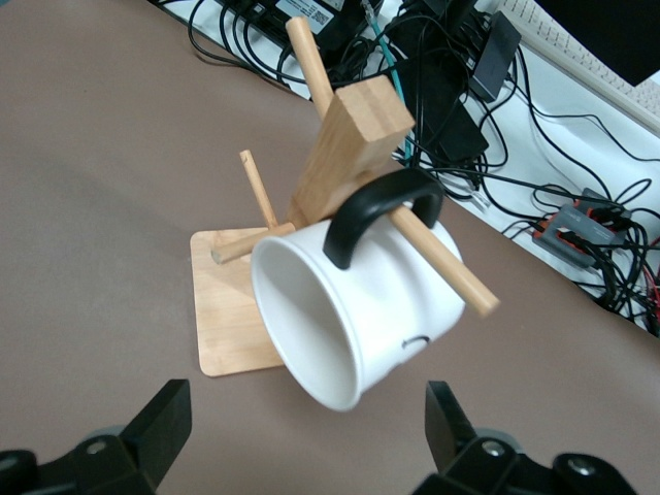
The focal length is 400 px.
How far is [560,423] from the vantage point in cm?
51.8

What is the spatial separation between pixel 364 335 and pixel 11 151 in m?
0.480

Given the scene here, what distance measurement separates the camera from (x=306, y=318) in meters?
0.250

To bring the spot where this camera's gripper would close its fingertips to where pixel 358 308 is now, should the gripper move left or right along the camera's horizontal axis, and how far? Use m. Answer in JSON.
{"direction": "right", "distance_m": 0.021}

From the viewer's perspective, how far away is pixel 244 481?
39.9 cm

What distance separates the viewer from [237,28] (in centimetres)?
57.3

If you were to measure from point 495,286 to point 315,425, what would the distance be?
1.021ft

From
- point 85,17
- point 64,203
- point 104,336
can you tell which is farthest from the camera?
point 85,17

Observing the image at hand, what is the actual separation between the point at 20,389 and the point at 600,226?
743mm

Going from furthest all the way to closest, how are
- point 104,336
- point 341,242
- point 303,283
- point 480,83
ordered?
1. point 480,83
2. point 104,336
3. point 303,283
4. point 341,242

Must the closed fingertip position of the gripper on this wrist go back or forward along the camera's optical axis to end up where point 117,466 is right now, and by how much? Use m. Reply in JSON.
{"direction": "back", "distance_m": 0.068}

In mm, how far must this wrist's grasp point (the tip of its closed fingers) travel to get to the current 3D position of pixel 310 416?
297

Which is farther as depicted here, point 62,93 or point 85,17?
point 85,17

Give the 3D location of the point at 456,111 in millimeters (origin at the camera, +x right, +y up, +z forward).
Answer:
(186, 212, 602)

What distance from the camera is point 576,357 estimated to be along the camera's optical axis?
559mm

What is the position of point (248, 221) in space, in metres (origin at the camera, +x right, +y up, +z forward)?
(-0.105, 0.038, 0.490)

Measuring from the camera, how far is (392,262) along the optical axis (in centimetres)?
19.0

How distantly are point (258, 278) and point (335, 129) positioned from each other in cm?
10.7

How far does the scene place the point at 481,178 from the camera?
62.0 cm

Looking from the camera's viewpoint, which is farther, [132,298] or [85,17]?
[85,17]

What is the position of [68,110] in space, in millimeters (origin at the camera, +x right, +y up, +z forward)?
(-316, 169, 473)

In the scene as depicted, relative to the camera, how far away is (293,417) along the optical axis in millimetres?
432

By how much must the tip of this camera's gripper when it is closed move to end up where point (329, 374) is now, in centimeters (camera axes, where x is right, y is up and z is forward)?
(0.8, -1.0, 6.9)

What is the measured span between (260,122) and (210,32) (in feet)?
0.514

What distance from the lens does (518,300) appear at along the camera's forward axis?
562 millimetres

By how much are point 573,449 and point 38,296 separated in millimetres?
654

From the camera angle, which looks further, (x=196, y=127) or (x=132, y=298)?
(x=196, y=127)
